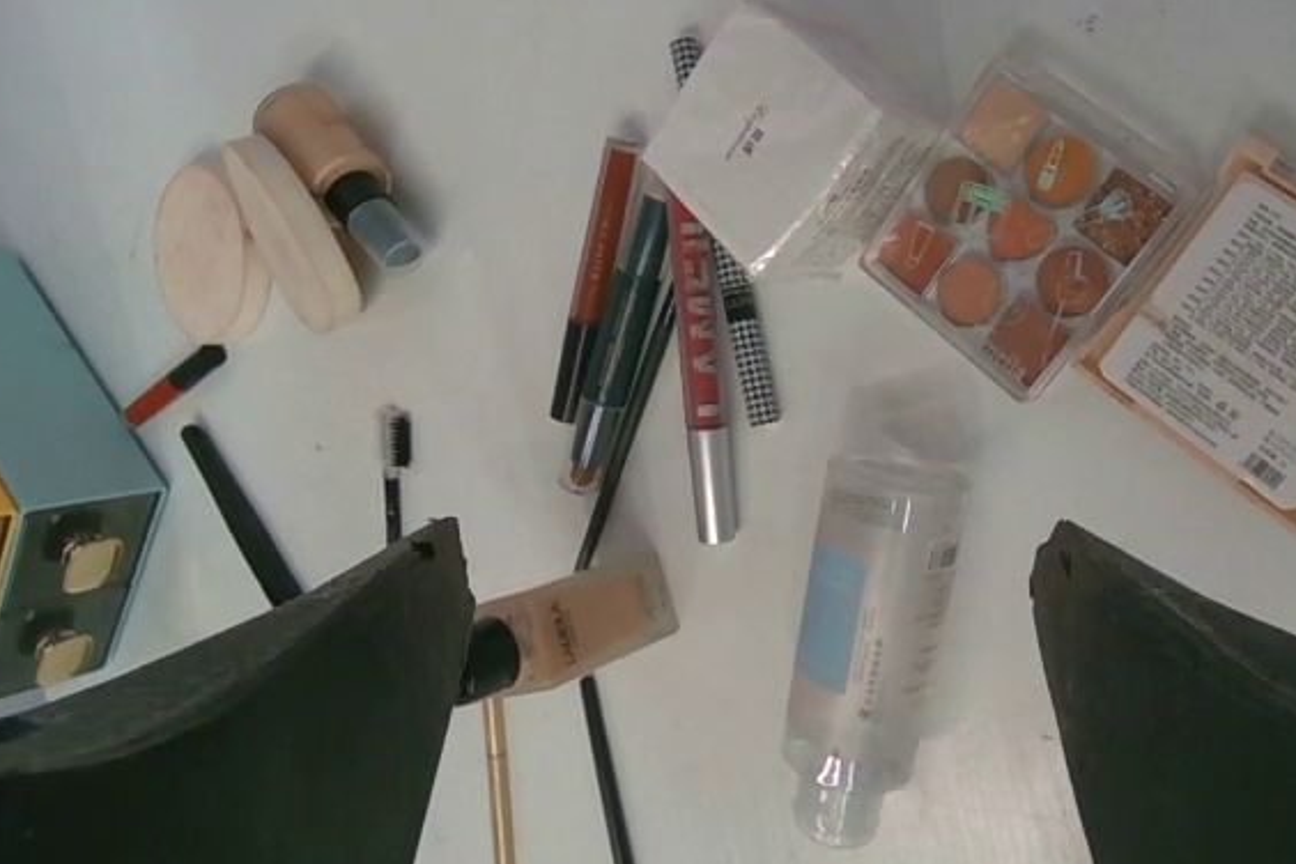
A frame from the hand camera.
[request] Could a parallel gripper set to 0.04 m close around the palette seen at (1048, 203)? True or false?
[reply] false
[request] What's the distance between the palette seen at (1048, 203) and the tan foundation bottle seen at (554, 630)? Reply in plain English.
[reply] About 0.196 m, straight-line.
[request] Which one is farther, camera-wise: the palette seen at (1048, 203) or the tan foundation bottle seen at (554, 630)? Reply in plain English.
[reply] The tan foundation bottle is the farther one.
